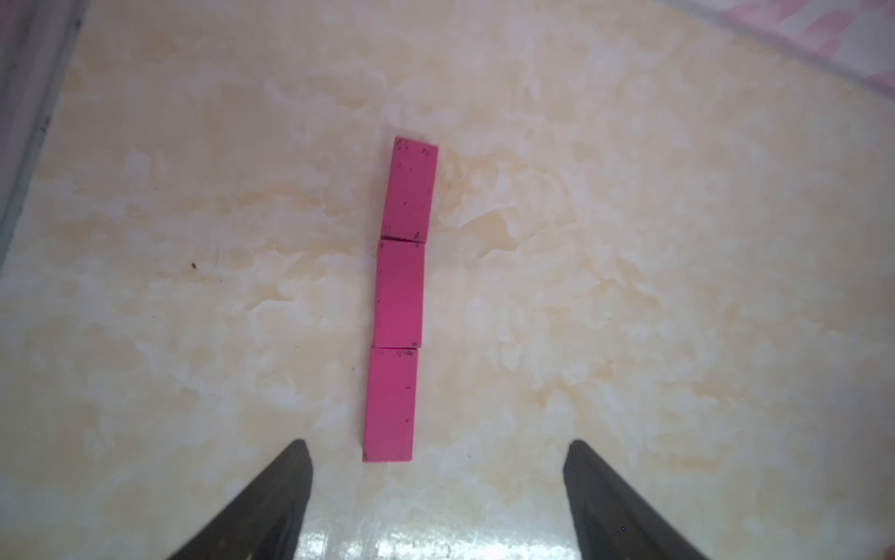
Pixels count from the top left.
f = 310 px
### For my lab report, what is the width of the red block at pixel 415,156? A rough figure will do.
0.03 m

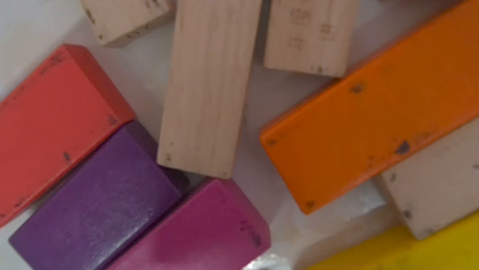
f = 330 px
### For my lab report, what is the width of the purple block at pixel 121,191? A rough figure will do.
0.03 m

